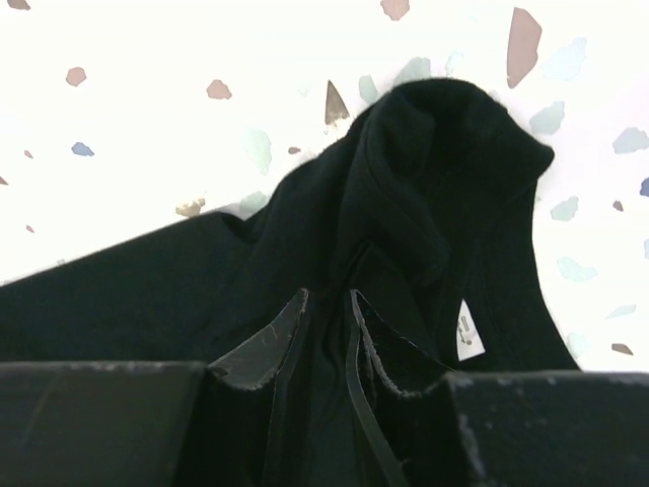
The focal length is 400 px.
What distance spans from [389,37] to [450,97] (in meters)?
0.034

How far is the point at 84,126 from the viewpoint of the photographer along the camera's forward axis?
7.08 inches

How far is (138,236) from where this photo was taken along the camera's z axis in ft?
0.632

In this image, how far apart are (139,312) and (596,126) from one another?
0.723 ft

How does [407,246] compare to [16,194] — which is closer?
[407,246]

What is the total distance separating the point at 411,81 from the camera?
0.498 feet

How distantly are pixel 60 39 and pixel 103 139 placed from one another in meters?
0.043

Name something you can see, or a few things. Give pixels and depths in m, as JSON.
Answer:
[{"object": "black t-shirt", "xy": [427, 172], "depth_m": 0.164}]

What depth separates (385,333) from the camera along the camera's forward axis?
10.1cm

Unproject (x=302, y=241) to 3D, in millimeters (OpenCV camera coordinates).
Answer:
(-13, -3, 174)

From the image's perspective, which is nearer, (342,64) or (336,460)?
(342,64)

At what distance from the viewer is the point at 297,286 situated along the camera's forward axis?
7.09 inches

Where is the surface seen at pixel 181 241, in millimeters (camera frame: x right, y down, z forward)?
(-72, -4, 188)

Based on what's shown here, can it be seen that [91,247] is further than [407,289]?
Yes

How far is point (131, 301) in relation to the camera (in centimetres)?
19.8

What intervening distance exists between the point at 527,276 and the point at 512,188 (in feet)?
0.136

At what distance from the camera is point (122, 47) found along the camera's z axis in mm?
167

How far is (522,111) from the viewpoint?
15.6cm
